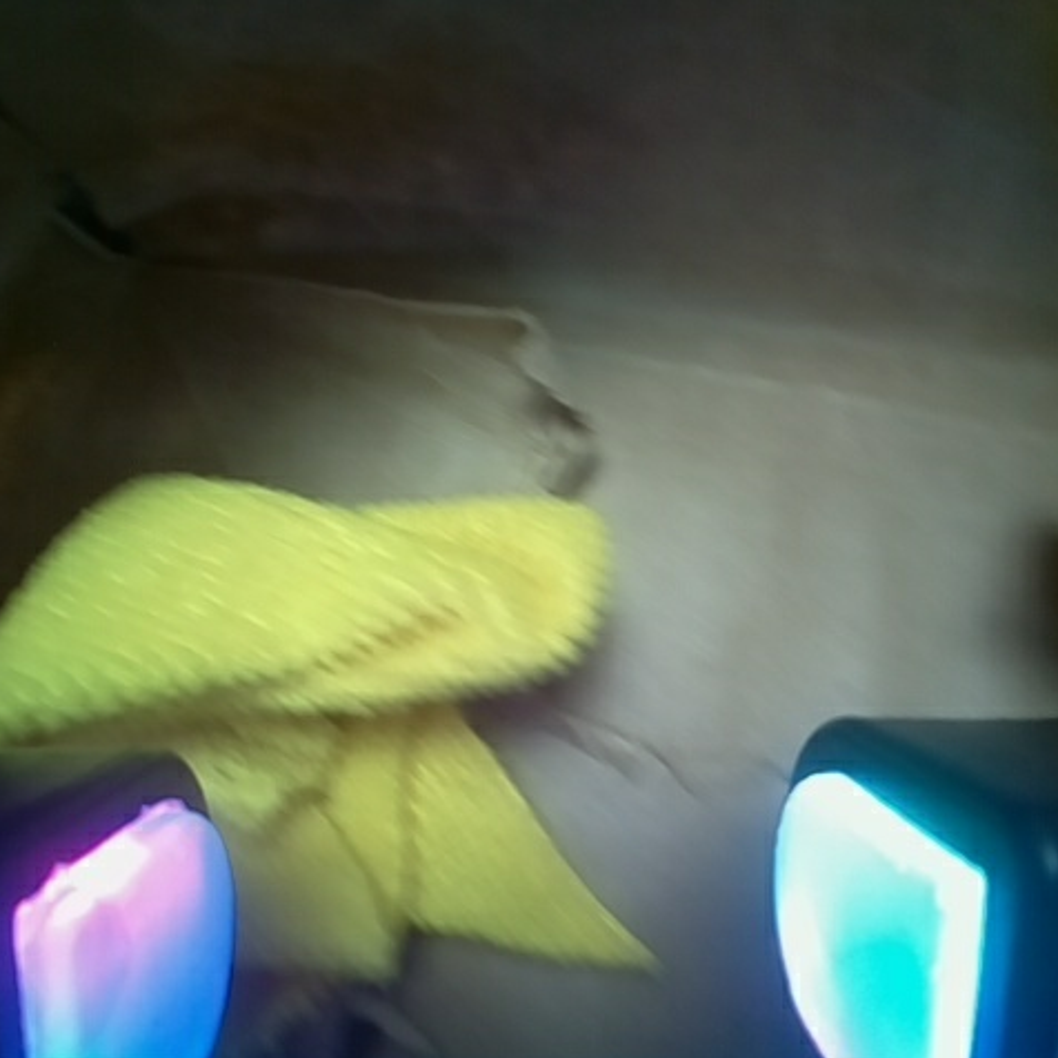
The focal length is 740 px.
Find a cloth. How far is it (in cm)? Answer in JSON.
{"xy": [292, 641], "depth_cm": 7.8}
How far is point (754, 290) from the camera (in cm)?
11.6
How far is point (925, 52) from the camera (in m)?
0.087
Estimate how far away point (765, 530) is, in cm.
10.9
